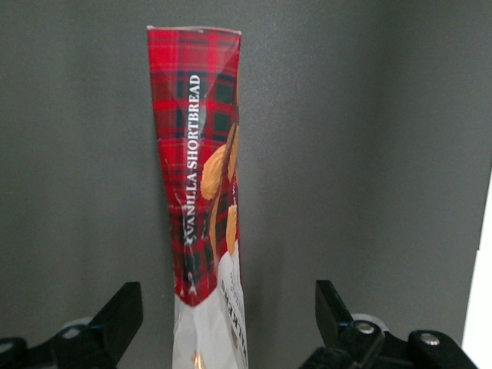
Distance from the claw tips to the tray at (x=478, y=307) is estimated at 266 mm.
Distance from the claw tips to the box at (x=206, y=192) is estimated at 61 mm.
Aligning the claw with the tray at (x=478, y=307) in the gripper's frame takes 231 mm right and 79 mm down.
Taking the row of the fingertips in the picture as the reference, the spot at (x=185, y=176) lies above it.
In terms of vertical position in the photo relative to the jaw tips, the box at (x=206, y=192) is further up.
